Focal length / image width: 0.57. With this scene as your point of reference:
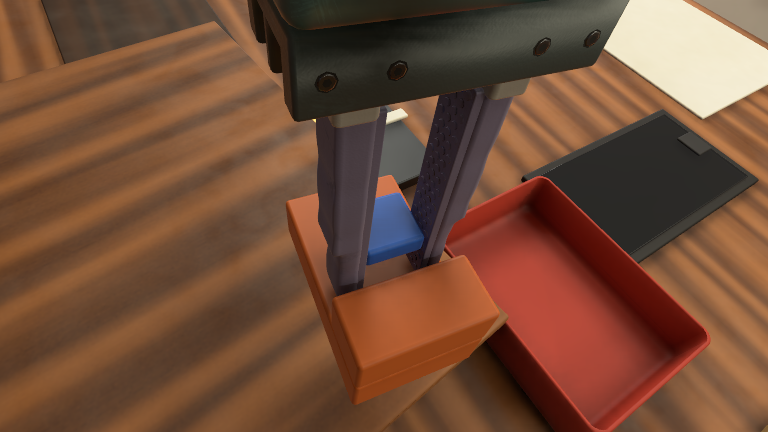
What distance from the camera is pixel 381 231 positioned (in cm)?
17.7

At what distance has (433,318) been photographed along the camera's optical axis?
6.60 inches

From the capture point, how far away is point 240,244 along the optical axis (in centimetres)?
31.2

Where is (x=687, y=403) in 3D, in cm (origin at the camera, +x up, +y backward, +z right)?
(-14.2, -33.6, 23.0)

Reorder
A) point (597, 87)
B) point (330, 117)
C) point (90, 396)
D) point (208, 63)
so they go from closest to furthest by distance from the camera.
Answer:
point (330, 117)
point (90, 396)
point (208, 63)
point (597, 87)

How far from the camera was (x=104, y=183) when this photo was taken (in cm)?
33.1

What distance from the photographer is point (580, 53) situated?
0.360 feet

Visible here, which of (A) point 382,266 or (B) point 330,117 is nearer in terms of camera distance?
(B) point 330,117

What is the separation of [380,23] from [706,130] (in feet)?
1.99

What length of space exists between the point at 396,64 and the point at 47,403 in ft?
0.90

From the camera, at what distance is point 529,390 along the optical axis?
318 mm

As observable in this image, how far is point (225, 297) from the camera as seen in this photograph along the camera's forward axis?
0.944 ft

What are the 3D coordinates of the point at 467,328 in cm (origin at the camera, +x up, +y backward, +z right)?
(-4.3, -16.8, 3.2)

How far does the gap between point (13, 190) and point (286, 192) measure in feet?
0.63

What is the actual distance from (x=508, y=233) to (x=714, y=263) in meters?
0.20

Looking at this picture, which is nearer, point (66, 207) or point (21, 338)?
point (21, 338)

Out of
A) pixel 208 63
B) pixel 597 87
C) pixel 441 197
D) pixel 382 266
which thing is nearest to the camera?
pixel 441 197

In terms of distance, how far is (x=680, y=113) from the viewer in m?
0.55

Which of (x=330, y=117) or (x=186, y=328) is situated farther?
(x=186, y=328)

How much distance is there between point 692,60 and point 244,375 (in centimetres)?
70.5

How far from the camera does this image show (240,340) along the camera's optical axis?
0.893 ft

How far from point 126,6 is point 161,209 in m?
0.38

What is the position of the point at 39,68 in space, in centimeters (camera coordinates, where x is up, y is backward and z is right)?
(16.0, -48.2, -37.5)
